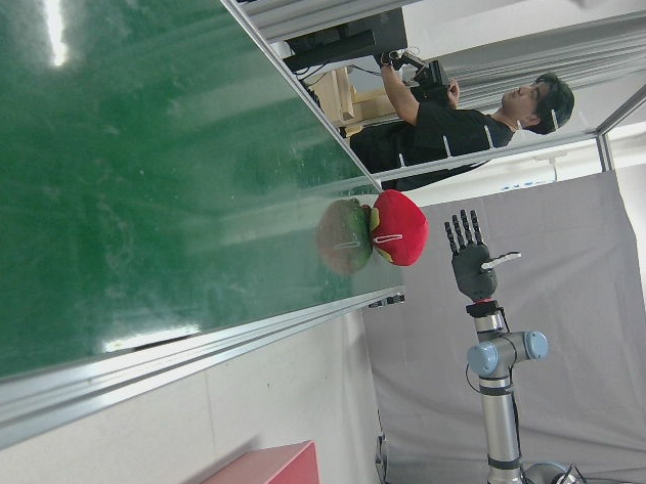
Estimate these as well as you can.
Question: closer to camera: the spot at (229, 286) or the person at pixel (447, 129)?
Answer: the spot at (229, 286)

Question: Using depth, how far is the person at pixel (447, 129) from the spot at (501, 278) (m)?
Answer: 0.63 m

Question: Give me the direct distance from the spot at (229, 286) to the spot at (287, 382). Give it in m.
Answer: 0.68 m

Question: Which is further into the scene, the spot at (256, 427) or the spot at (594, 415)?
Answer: the spot at (594, 415)

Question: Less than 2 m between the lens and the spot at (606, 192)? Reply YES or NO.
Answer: YES

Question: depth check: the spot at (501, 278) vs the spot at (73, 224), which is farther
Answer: the spot at (501, 278)

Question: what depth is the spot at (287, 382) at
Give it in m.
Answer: 0.93 m

